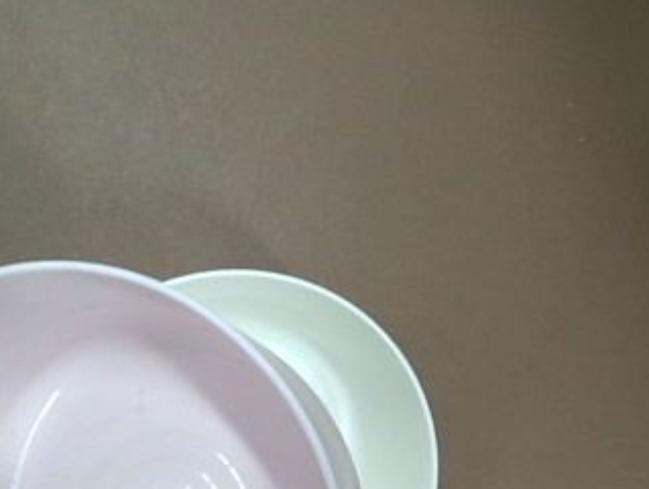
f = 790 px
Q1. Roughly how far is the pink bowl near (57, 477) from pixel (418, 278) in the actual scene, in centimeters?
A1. 15.0 cm

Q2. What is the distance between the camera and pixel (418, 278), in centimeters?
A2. 29.0 cm

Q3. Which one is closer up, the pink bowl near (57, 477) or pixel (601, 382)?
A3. the pink bowl near (57, 477)

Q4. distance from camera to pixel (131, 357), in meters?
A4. 0.175 m

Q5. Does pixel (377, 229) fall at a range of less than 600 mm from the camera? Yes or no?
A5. yes

